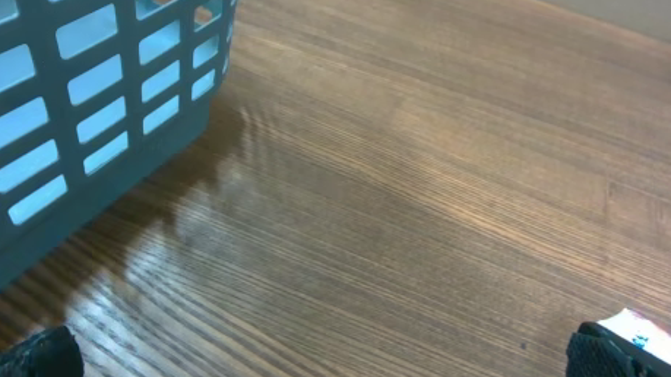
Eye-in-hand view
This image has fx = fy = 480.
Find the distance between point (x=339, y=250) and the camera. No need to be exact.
about 27 centimeters

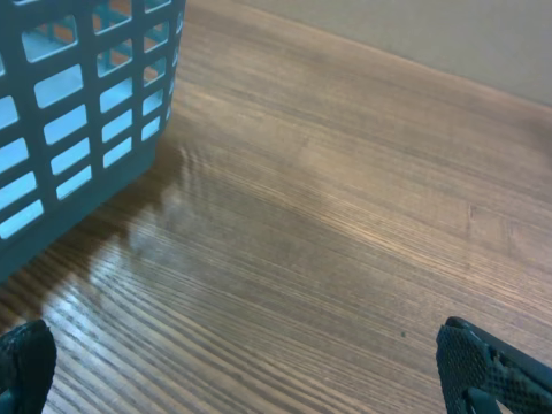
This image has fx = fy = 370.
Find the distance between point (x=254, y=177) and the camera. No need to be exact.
about 33 centimeters

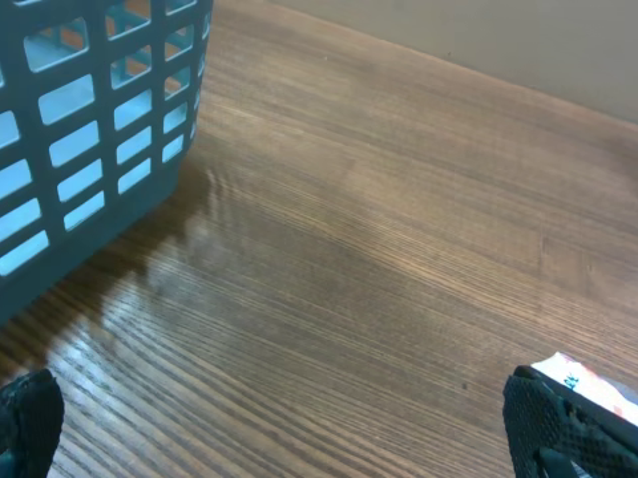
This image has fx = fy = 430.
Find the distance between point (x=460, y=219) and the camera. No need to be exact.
about 35 centimeters

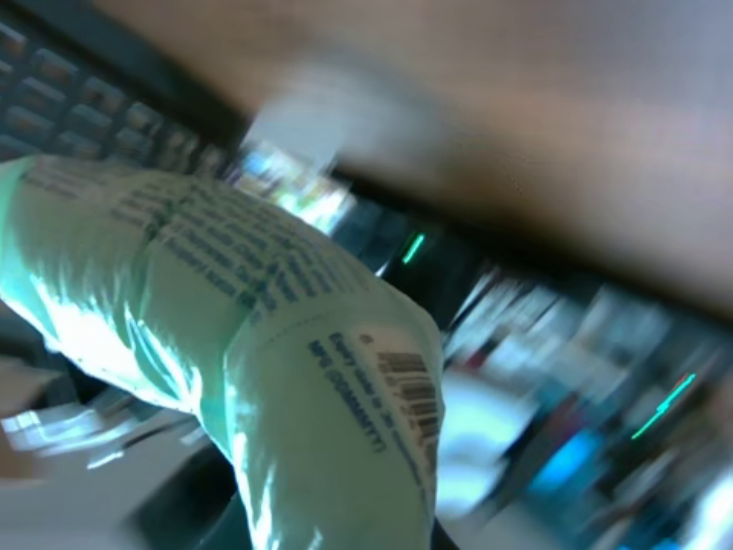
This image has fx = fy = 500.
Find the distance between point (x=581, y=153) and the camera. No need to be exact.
about 16 centimeters

